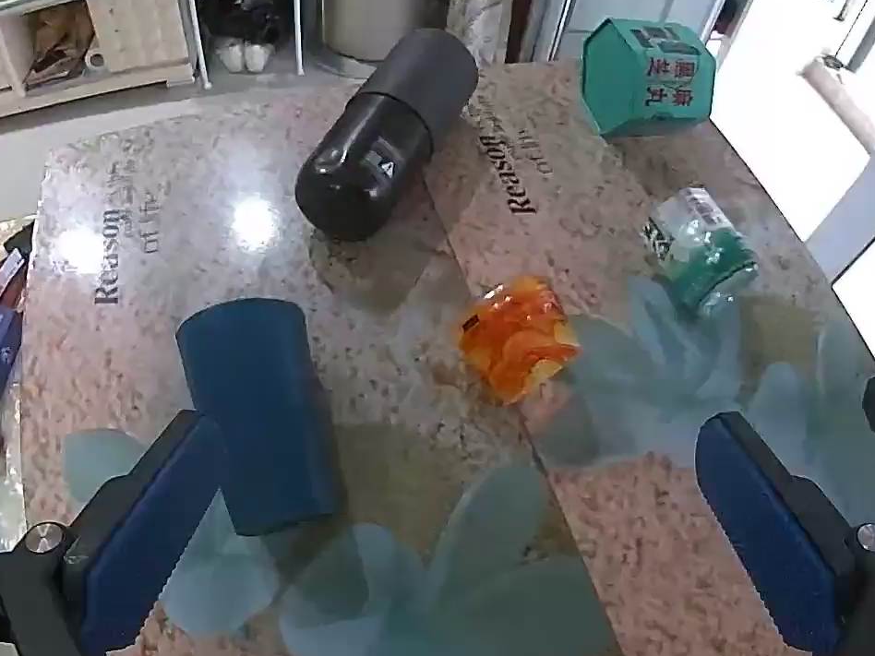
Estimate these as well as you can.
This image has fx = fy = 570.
### Would the teal box seen at 646,72 be cut away before the middle if you cropped the photo bit by bit from its left side?
no

### If you stood behind the camera looking the way it points, which hand would be on the side of the teal box seen at 646,72: right or left?
right

